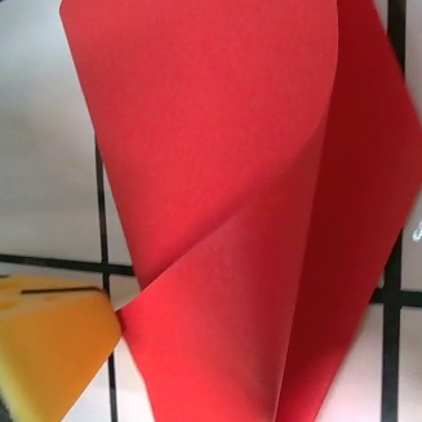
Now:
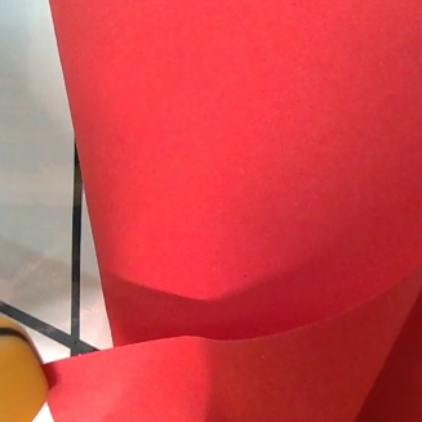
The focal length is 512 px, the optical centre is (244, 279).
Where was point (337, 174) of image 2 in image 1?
[283, 56]
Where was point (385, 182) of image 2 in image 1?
[314, 51]
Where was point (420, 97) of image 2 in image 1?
out of view
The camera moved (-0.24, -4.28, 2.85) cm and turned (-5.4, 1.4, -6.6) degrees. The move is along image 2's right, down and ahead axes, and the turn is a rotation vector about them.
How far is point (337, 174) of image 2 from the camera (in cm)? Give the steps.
Same point in image 1: (283, 56)
Lens distortion: small
With the camera's turn undone = (283, 56) rotated by (5.4, -1.4, 6.6) degrees = (301, 2)
Parallax in y = 2 - 174 = -172 px
Pixels from centre = 2 - 279 = -277 px
Depth = (focal length * move down - pixels from centre * move ahead) / parallax = (512 * (-4.28) - (-277) * 2.85) / (-172) = (-2191.36 - (-789.45)) / (-172) = -1401.91 / (-172) = 8.2 cm
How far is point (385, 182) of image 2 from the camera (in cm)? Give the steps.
Same point in image 1: (314, 51)
Lens distortion: small
With the camera's turn undone = (314, 51) rotated by (5.4, -1.4, 6.6) degrees = (334, 1)
Parallax in y = 1 - 182 = -181 px
Pixels from centre = 1 - 279 = -278 px
Depth = (focal length * move down - pixels from centre * move ahead) / parallax = (512 * (-4.28) - (-278) * 2.85) / (-181) = (-2191.36 - (-792.3)) / (-181) = -1399.06 / (-181) = 7.7 cm
